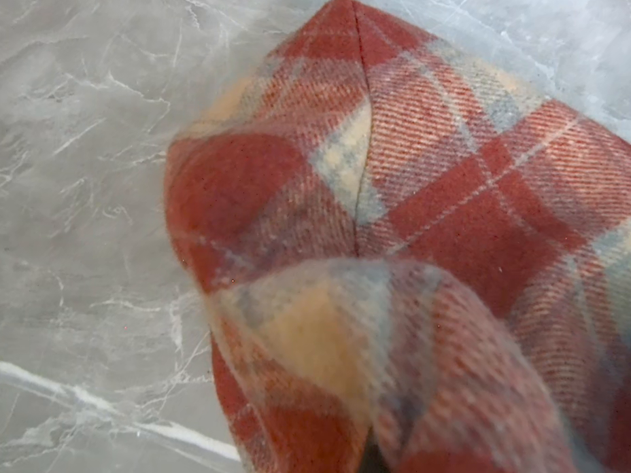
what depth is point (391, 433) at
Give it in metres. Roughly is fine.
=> 0.08m
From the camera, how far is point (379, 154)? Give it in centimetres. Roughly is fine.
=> 18cm
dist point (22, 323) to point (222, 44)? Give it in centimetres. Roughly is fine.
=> 15cm
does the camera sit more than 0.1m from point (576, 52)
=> yes
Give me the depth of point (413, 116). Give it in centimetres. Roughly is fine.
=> 18cm
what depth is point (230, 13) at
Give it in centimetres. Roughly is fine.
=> 24cm
